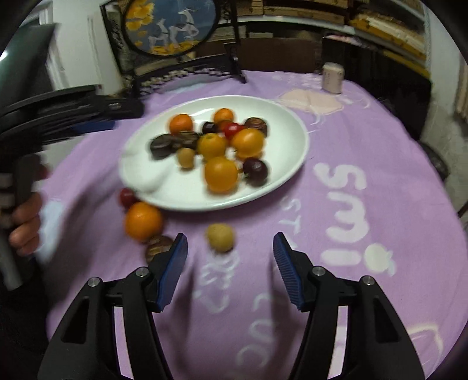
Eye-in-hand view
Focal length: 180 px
> A list sorted from nearest to farthest from the camera puts the small tan longan at (186,157) before the small can at (333,73). Is that order correct or wrong? Format: JSON
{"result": "correct"}
> If you crop this photo from the top edge downward, is the small can at (333,73) the last of the two to be cut away, compared with the dark mangosteen at (158,247)? Format: JSON
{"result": "no"}
> If someone looks at this photo as it is, which side, right or left, should they search for the dark mangosteen at (158,247)? Format: JSON
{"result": "left"}
> If you number the objects in this photo along a horizontal line so that the loose tan longan at (219,237) gets a larger number than the small can at (333,73), do you start counting from the left or right? Format: JSON
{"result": "right"}
> If paint floods the photo upward from the bottom, does the dark mangosteen at (158,247) stay clear of it longer than the small can at (333,73)? Format: JSON
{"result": "no"}
> Reading the image from its right edge, does the small can at (333,73) come later than the red tomato at (126,196)? Format: JSON
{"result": "no"}
